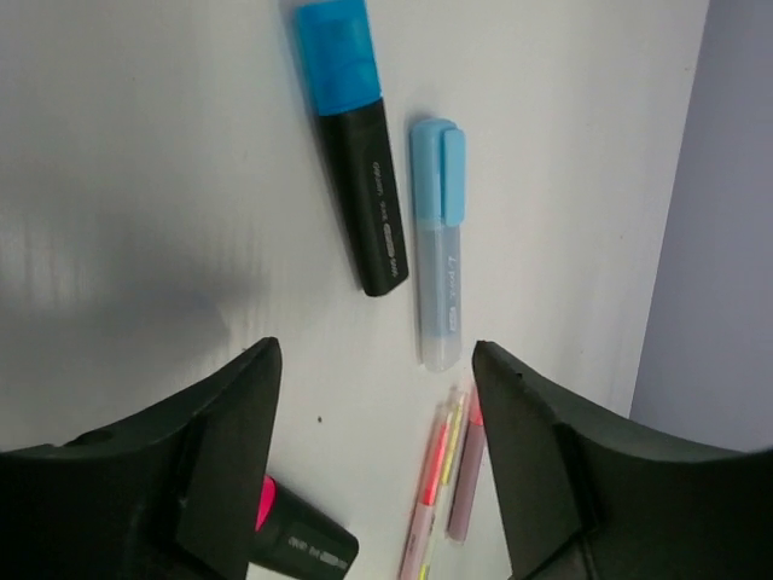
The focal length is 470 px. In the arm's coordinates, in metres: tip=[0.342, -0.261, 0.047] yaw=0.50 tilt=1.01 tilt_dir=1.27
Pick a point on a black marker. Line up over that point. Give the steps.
Black marker: pixel (336, 45)
Spot straight below the gripper: (298, 327)
Gap right in the image: about 0.007 m
Gap up in the image: about 0.096 m
Image right, in the arm's axes = (cos(yaw), sin(yaw)) = (cos(0.50), sin(0.50)) = (0.878, 0.479)
Image up, in the arm's axes = (-sin(yaw), cos(yaw)) = (-0.479, 0.878)
Move = gap right * image right + gap up * image up = 0.007 * (0.878, 0.479) + 0.096 * (-0.479, 0.878) = (-0.040, 0.088) m
Target = tip + move = (0.342, -0.261) + (-0.040, 0.088) = (0.302, -0.173) m
Distance to move = sqrt((-0.040)^2 + 0.088^2) = 0.097 m
Lined up to begin with (within 0.02 m)? 0.097 >= 0.02, so no
